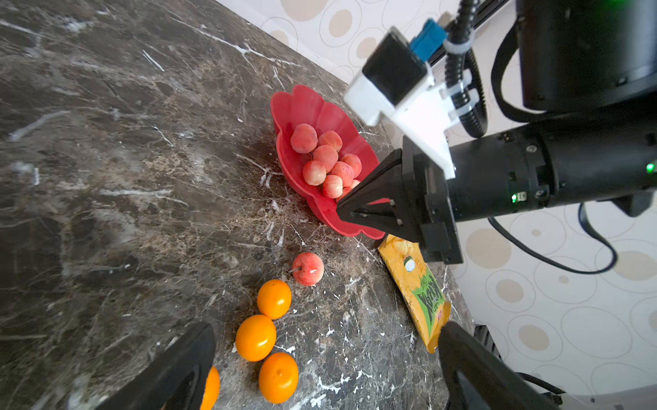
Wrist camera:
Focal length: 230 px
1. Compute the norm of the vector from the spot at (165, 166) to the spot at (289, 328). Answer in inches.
Approximately 7.6 inches
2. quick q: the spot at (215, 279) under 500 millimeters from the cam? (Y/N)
Y
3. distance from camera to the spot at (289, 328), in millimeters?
Approximately 240 millimeters
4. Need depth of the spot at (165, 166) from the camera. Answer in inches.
Approximately 8.6 inches
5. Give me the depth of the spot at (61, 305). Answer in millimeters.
Approximately 142 millimeters
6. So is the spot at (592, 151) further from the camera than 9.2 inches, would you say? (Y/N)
N
